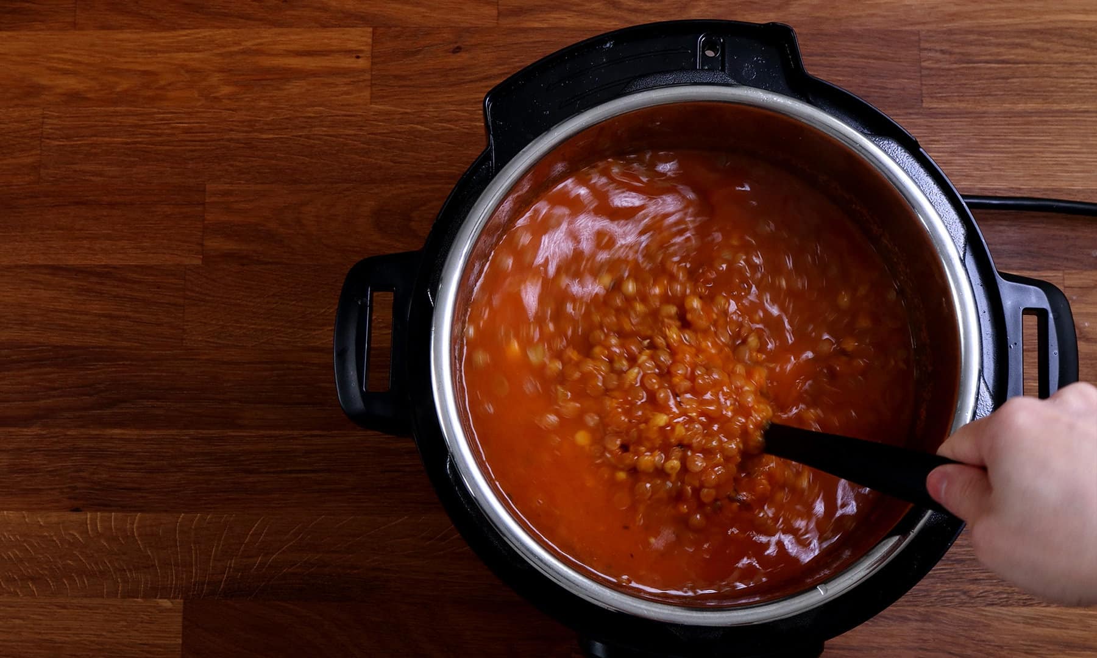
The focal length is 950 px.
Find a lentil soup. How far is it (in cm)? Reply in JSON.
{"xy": [682, 374], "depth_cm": 42.7}
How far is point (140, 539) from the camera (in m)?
0.533
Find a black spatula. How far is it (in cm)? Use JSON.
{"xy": [859, 460], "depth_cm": 34.7}
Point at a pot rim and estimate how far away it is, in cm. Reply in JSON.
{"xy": [465, 444], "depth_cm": 41.2}
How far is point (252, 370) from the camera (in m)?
0.533
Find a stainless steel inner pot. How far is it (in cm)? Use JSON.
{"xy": [781, 146], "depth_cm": 44.4}
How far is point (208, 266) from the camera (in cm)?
54.0
